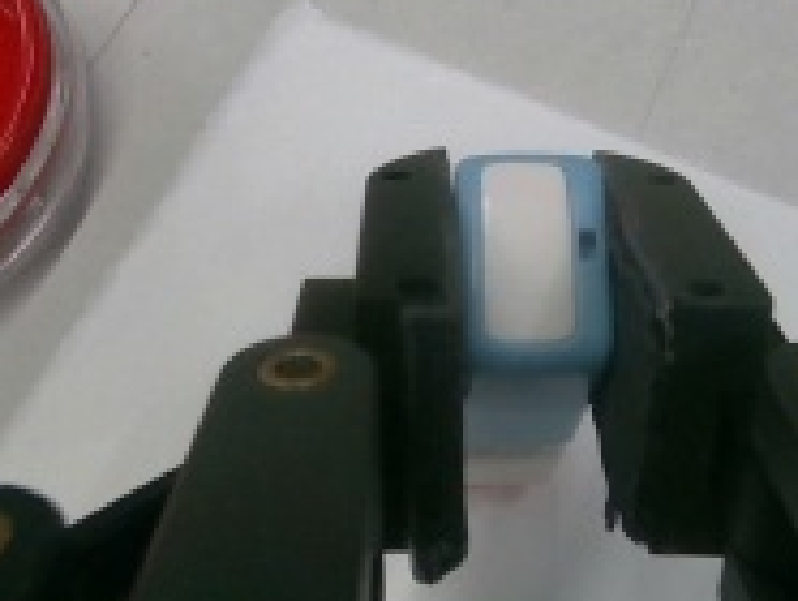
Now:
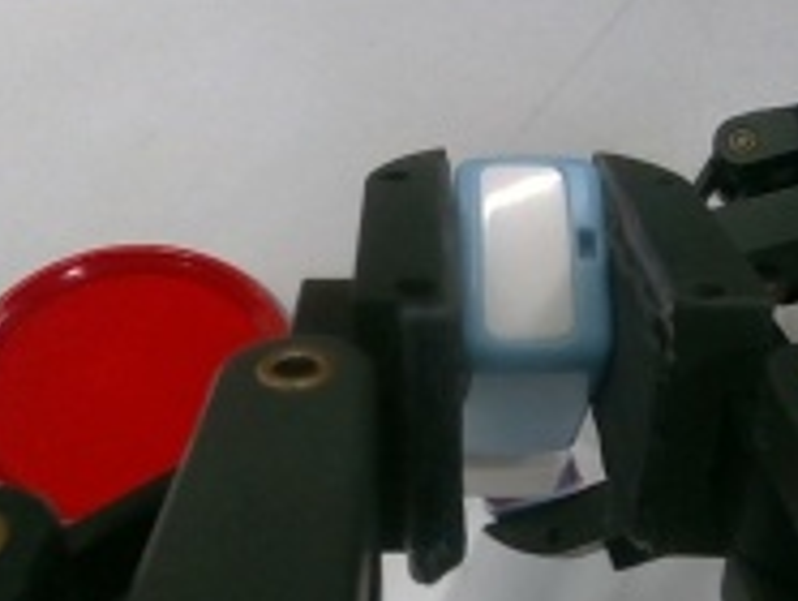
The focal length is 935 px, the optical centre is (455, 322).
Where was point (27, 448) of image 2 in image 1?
out of view
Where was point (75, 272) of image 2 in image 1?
out of view
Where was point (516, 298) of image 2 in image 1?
moved
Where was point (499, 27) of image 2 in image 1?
out of view
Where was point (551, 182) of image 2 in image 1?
moved
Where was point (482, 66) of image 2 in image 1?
out of view
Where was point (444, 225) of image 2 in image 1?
on the gripper
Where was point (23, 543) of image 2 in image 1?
on the gripper
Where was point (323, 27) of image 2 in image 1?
out of view
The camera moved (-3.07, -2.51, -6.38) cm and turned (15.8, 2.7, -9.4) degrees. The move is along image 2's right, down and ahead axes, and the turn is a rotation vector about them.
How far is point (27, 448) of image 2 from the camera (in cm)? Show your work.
Same point in image 1: out of view, so can't triangulate
Depth by eye ~ 19.6 cm
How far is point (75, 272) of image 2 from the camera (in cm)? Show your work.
Same point in image 1: out of view, so can't triangulate
Depth by eye ~ 22.1 cm
